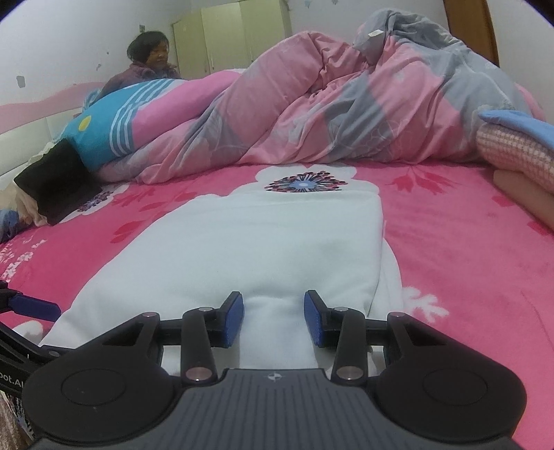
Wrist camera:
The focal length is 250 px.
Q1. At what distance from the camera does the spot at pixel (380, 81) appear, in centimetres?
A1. 41.5 cm.

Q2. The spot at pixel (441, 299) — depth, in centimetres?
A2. 15.1 cm.

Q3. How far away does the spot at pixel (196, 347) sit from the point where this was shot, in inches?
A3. 2.6 in.

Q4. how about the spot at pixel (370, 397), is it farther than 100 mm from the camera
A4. No.

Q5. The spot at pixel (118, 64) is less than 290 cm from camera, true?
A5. Yes.

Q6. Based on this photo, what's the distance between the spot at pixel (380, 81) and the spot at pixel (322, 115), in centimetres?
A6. 14.7 cm.

